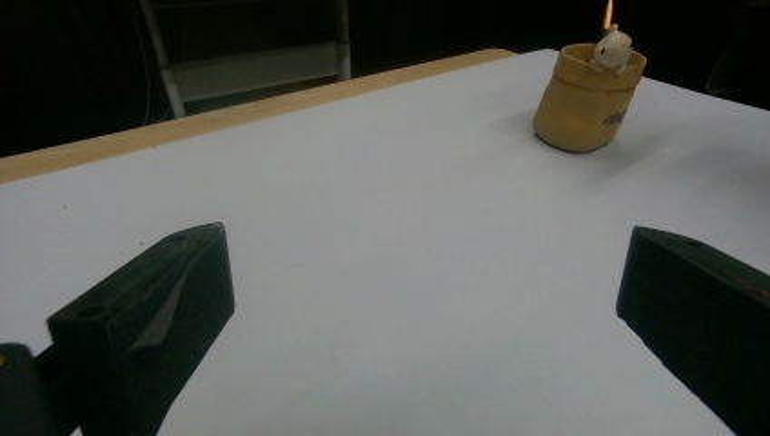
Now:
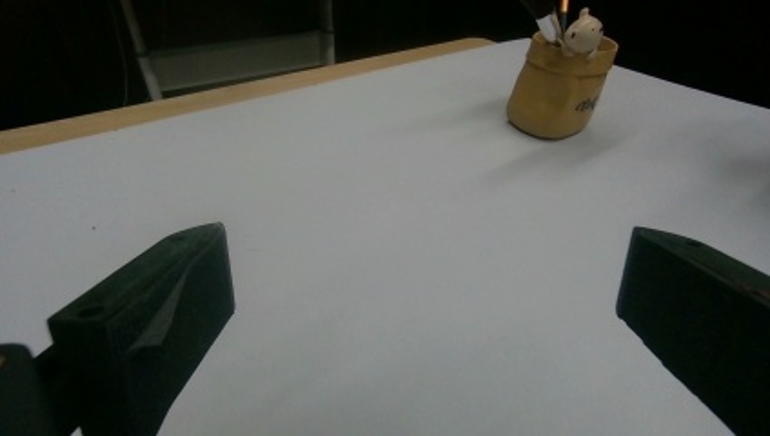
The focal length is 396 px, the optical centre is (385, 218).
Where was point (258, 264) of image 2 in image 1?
[299, 279]
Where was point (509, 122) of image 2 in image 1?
[535, 135]
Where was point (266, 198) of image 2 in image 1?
[302, 214]
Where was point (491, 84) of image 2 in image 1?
[514, 97]
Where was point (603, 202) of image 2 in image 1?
[635, 216]
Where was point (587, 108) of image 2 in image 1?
[615, 121]
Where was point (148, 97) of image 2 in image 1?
[169, 110]
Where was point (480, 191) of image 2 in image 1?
[511, 206]
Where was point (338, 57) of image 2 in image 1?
[354, 69]
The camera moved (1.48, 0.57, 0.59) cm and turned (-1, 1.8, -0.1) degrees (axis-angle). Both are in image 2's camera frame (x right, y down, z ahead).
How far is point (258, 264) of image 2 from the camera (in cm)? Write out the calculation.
Match in image 1: (299, 279)
Lens distortion: small
Without the rotation = (299, 279) rotated by (1, -1.8, 0.1) degrees = (286, 272)
Shift in x = 286 - 258 = 28 px
Pixels from centre = 286 - 385 = -99 px
Depth = (focal length * move right - pixels from centre * move ahead) / shift = (396 * 1.48 - (-99) * 0.59) / 28 = (586.08 - (-58.41)) / 28 = 644.49 / 28 = 23.0 cm
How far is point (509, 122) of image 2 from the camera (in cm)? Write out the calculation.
Match in image 1: (535, 135)
Lens distortion: small
Without the rotation = (535, 135) rotated by (1, -1.8, 0.1) degrees = (522, 129)
Shift in x = 522 - 509 = 13 px
Pixels from centre = 522 - 385 = 137 px
Depth = (focal length * move right - pixels from centre * move ahead) / shift = (396 * 1.48 - 137 * 0.59) / 13 = (586.08 - 80.83) / 13 = 505.25 / 13 = 38.9 cm
